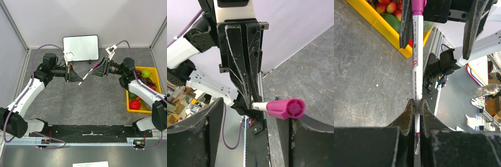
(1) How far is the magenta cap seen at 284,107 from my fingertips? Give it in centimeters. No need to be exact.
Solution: approx. 6cm
